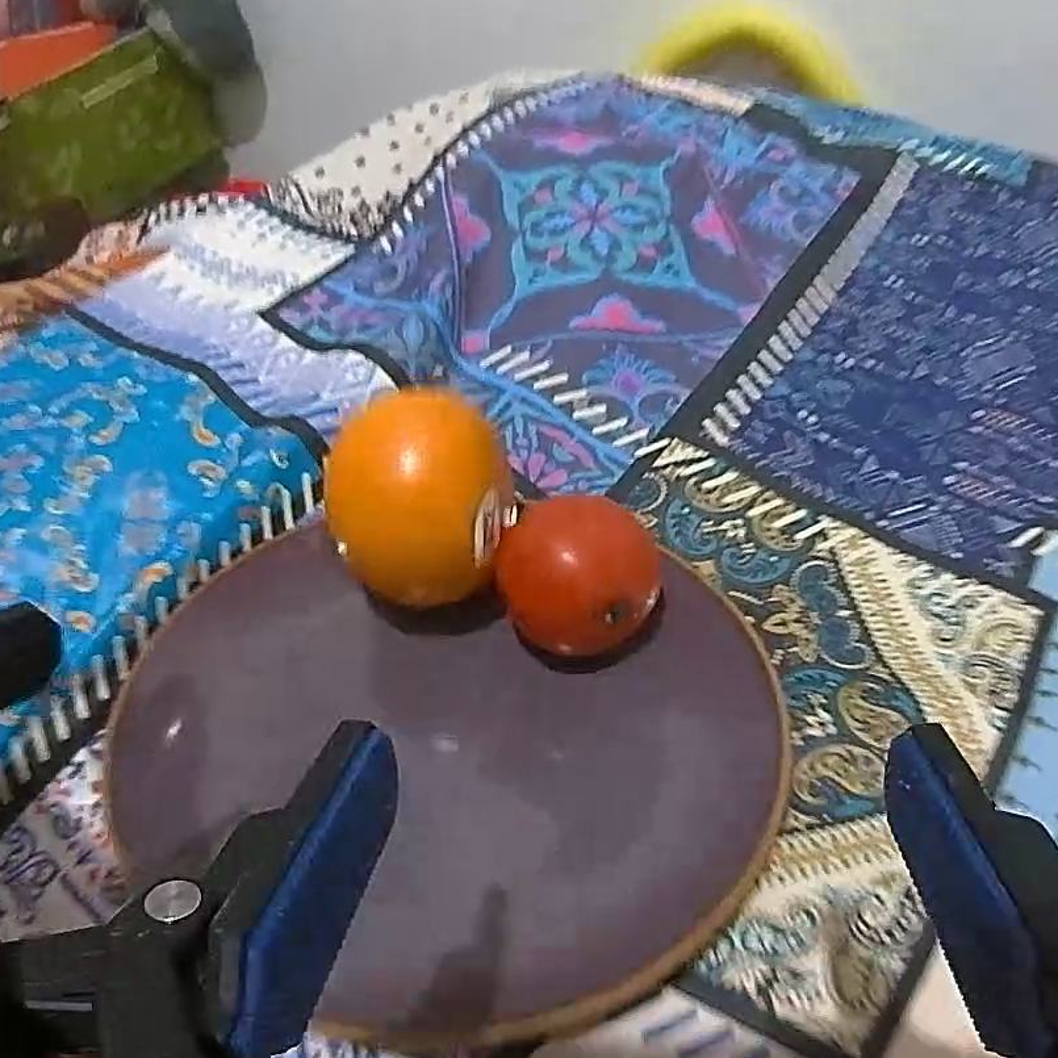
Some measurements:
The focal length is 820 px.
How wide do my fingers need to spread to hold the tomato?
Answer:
about 51 mm
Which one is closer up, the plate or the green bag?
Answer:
the plate
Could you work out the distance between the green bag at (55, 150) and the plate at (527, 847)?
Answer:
about 1369 mm
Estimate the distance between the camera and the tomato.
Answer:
about 234 mm
